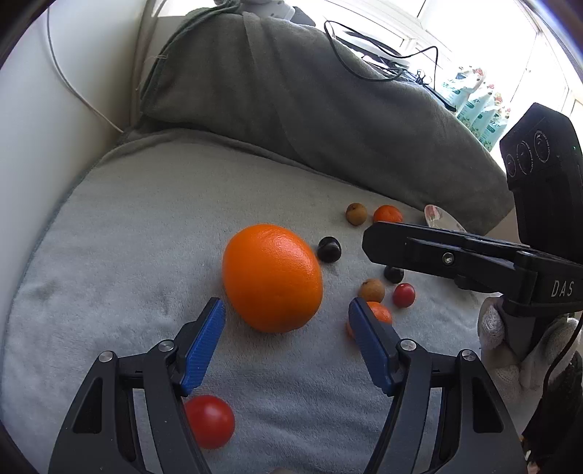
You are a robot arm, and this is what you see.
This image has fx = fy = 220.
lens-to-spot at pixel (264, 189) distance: 254 mm
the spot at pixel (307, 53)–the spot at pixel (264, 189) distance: 176 mm
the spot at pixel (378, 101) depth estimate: 225 mm
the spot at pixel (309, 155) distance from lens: 307 mm
